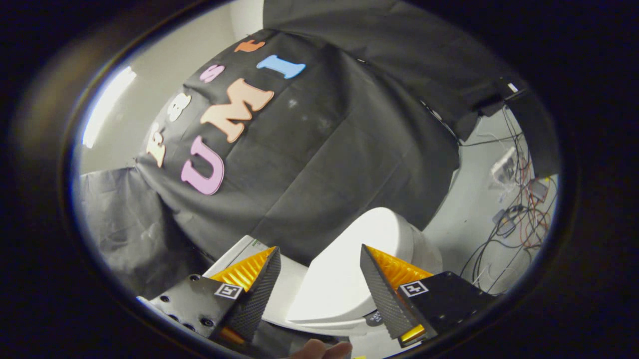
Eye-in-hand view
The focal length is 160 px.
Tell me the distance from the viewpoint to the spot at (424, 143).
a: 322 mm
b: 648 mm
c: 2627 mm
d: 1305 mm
b
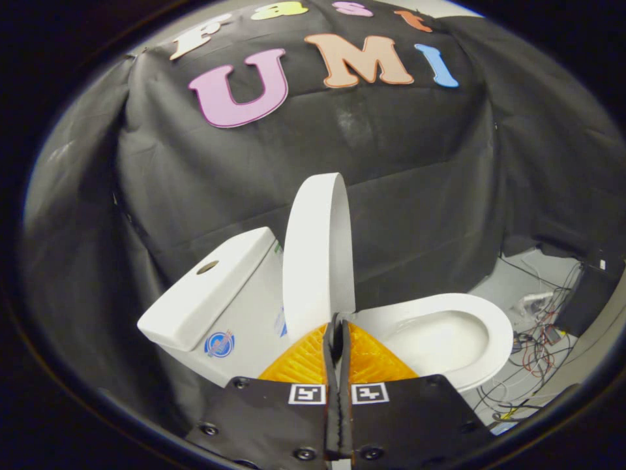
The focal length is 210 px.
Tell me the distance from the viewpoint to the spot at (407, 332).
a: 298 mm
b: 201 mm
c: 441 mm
c
